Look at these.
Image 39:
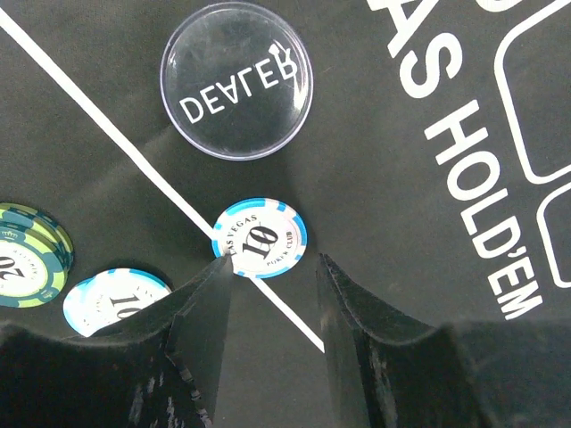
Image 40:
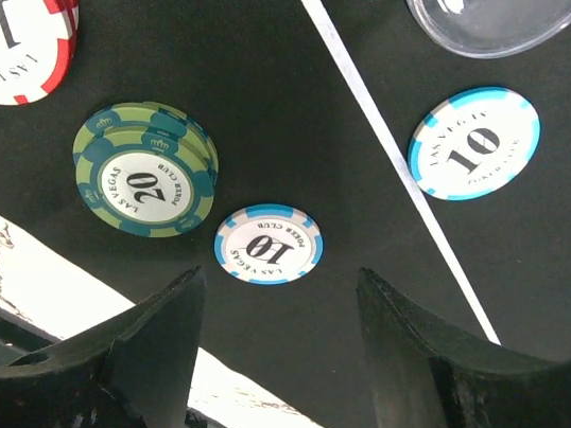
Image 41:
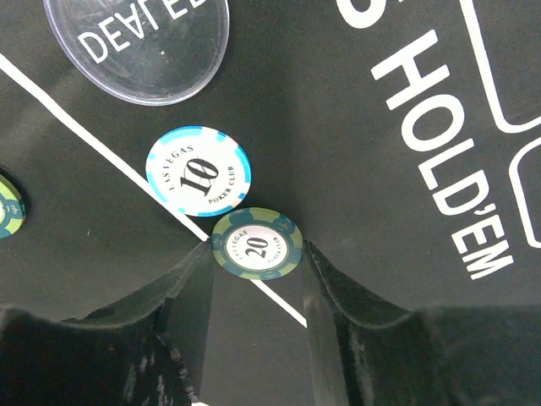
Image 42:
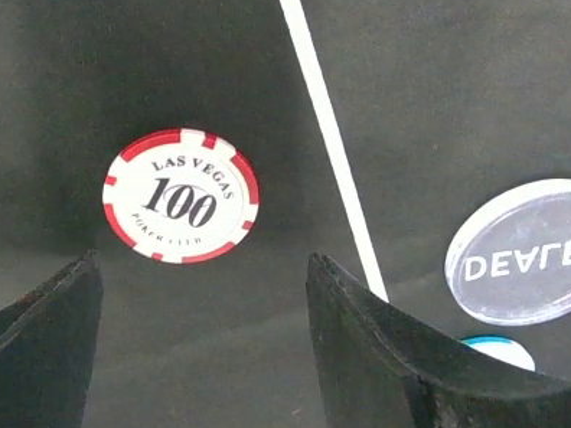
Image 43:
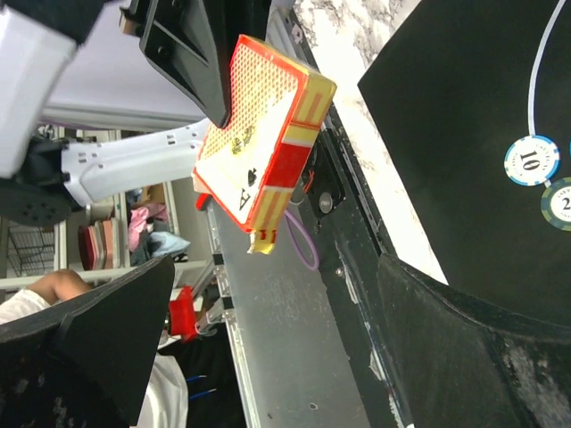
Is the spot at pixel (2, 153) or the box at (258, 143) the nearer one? That would be the box at (258, 143).
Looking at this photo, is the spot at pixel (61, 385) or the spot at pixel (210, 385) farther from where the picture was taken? My answer is the spot at pixel (210, 385).
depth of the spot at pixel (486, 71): It's about 30.7 centimeters away.
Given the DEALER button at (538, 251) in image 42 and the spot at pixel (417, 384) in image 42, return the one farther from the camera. The DEALER button at (538, 251) in image 42 lies farther out.
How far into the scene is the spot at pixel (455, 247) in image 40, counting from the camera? Depth: 16.1 centimeters.
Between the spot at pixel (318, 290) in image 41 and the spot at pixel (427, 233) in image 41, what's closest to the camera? The spot at pixel (318, 290) in image 41.
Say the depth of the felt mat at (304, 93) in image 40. 11.8 centimeters, roughly.
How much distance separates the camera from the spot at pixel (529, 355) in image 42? About 19.9 centimeters from the camera.
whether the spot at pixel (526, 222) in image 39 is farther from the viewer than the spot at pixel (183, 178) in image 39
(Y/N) Y.
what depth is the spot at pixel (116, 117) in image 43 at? Approximately 70.6 centimeters.
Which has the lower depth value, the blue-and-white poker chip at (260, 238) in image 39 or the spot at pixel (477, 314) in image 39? It's the blue-and-white poker chip at (260, 238) in image 39.
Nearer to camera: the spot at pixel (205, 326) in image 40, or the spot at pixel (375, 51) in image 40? It's the spot at pixel (375, 51) in image 40.
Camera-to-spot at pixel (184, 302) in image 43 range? About 108.7 centimeters.
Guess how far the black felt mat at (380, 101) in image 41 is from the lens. 11.6 centimeters, roughly.
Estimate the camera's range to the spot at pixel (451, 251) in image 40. About 16.3 centimeters from the camera.
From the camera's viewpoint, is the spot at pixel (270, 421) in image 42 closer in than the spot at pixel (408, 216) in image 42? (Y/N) N.
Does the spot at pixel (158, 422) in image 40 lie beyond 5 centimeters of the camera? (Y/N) Y.
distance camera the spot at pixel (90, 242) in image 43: About 196.7 centimeters from the camera.
